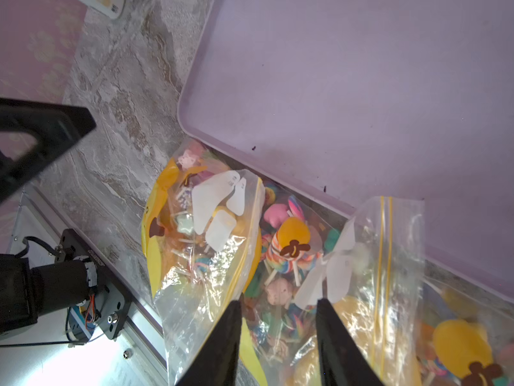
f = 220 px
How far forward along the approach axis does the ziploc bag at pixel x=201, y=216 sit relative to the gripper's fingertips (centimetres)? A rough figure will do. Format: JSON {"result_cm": 8}
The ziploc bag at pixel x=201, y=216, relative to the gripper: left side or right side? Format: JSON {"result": "left"}
